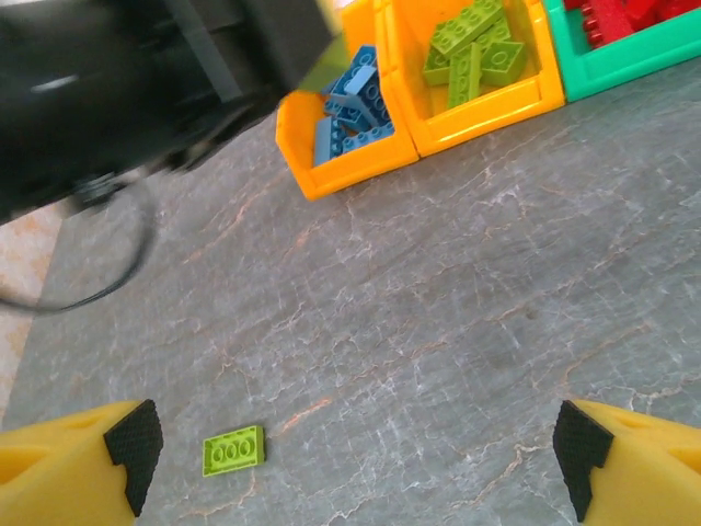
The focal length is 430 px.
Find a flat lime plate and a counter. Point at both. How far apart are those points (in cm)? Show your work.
Flat lime plate: at (233, 450), depth ≈ 38.4 cm
Counter: at (438, 307), depth ≈ 34.4 cm
Offset in the image plane ≈ 22.2 cm
Depth offset = 38.4 - 34.4 = 4.0 cm
Total distance = √(offset in the image plane² + depth offset²) = √(22.2² + 4.0²) = 22.6 cm
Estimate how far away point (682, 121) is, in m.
0.303
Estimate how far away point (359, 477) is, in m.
0.324
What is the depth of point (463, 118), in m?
0.351
